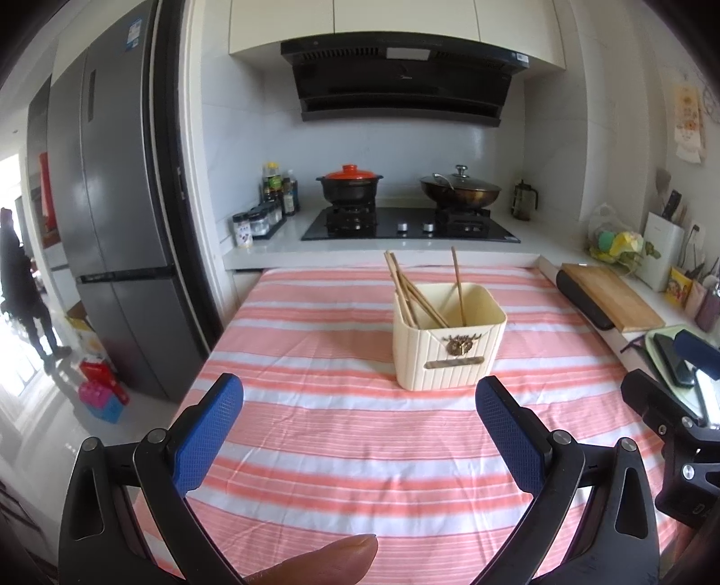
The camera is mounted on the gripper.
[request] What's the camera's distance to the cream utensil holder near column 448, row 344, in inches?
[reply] 14.5 in
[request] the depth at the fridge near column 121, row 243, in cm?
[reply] 74.2 cm
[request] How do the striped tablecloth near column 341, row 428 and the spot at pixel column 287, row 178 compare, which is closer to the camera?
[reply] the striped tablecloth near column 341, row 428
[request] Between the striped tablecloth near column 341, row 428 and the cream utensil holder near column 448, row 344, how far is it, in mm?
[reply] 192 mm
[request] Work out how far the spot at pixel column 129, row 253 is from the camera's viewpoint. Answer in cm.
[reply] 76.1 cm
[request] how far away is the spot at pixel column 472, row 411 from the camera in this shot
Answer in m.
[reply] 0.374 m
